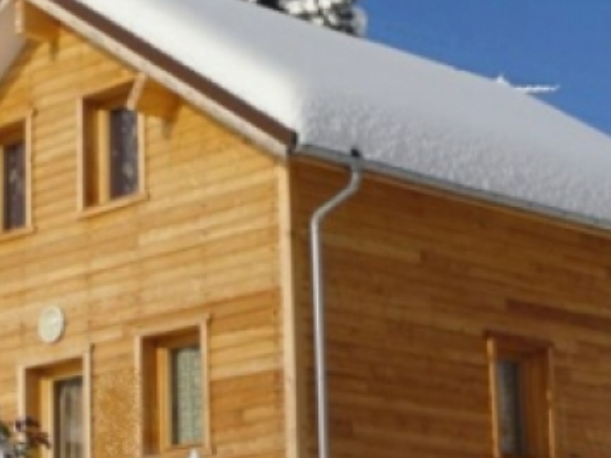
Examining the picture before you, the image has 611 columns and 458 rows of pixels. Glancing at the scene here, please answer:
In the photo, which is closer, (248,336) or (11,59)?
(248,336)

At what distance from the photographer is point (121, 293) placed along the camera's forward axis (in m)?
19.2

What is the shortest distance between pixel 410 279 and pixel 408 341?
0.54 meters

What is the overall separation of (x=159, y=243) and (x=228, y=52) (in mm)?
1933

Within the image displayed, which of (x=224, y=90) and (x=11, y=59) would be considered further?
(x=11, y=59)

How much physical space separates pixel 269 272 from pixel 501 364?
2833 mm

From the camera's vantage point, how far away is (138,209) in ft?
63.0

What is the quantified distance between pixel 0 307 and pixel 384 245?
4.22 metres

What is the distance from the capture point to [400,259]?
18.4 meters

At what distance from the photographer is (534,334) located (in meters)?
19.6

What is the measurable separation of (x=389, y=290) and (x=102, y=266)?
2824 mm

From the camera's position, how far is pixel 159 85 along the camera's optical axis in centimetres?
1888

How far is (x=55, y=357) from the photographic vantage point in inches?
778

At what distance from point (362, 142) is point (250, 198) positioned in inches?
43.5

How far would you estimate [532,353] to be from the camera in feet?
64.8

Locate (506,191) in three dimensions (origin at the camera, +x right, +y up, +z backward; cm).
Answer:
(176, 32, -1912)

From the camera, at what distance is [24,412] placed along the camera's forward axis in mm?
19994

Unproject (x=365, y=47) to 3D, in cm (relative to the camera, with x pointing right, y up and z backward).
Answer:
(63, 191, -2296)

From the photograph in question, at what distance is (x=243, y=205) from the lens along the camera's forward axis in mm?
18168

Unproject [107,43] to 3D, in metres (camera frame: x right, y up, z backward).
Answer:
(-1.76, 1.64, -19.25)
